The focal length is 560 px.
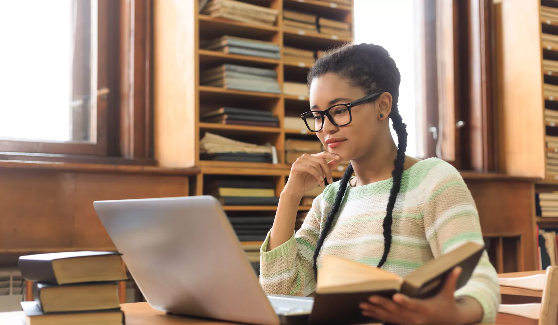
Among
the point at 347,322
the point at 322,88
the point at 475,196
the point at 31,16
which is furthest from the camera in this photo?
the point at 475,196

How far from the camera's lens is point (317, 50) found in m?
3.33

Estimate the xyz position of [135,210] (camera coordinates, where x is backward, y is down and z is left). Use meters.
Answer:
(-0.84, 0.07, 0.21)

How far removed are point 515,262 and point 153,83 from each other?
8.73 feet

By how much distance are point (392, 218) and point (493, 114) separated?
10.5ft

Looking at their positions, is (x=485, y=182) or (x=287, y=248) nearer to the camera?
(x=287, y=248)

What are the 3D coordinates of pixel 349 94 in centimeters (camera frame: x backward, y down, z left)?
(-121, -15, -15)

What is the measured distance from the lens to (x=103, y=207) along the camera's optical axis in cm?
92

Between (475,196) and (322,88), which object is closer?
(322,88)

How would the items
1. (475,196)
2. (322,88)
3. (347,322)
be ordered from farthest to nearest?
(475,196) > (322,88) > (347,322)

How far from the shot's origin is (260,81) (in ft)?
9.42

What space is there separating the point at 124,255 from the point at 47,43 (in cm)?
219

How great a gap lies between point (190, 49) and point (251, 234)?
941mm

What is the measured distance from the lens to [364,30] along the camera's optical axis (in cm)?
390

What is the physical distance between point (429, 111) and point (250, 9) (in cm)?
179

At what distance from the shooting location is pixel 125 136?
2975 mm

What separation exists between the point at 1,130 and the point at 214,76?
1049 millimetres

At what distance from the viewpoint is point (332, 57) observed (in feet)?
4.22

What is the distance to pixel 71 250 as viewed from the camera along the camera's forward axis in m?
2.34

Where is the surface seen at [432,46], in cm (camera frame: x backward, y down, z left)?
(-411, -85, -113)

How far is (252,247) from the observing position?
2701 mm

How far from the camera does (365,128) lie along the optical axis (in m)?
1.21

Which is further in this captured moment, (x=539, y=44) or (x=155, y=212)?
(x=539, y=44)
